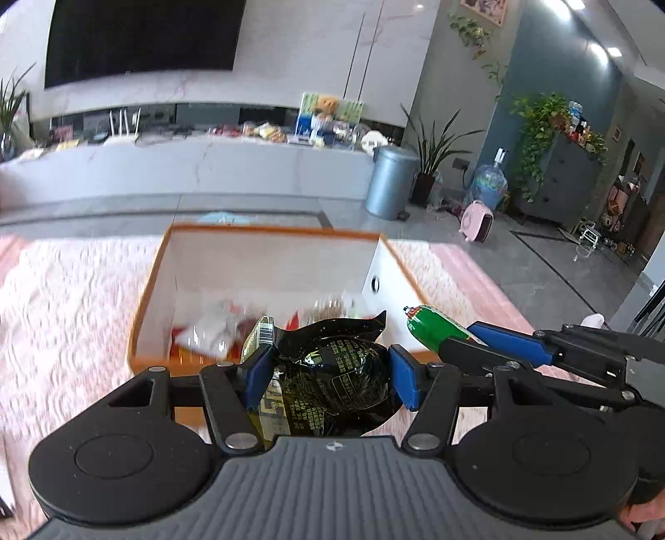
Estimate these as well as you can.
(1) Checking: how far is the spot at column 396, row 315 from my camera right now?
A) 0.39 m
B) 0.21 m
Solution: A)
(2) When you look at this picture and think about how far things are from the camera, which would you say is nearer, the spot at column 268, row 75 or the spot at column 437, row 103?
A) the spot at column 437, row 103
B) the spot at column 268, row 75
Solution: B)
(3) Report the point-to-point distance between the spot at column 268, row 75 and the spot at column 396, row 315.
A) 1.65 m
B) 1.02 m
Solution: A)
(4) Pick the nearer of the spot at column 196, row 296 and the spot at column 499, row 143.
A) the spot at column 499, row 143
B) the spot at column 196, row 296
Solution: B)
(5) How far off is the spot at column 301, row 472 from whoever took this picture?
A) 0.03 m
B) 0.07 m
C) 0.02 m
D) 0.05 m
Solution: D)
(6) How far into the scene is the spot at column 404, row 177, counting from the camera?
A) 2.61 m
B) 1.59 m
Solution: B)
